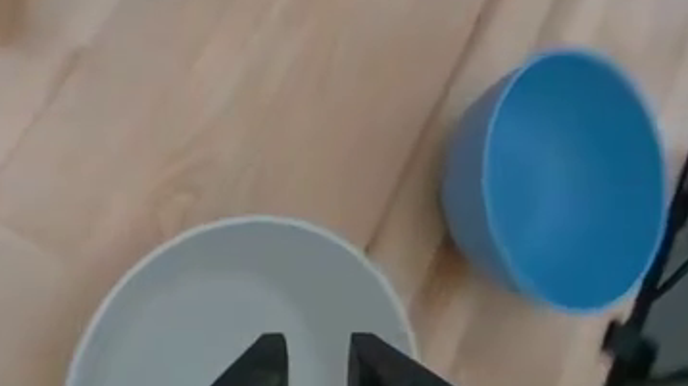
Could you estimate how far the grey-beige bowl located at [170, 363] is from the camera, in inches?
About 12 in.
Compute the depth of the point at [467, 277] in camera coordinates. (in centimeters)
About 41 cm.
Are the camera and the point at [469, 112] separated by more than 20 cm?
Yes.
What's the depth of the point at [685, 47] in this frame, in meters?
About 0.55 m.
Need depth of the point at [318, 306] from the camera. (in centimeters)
About 34 cm.
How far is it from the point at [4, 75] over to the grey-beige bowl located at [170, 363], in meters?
About 0.16 m.
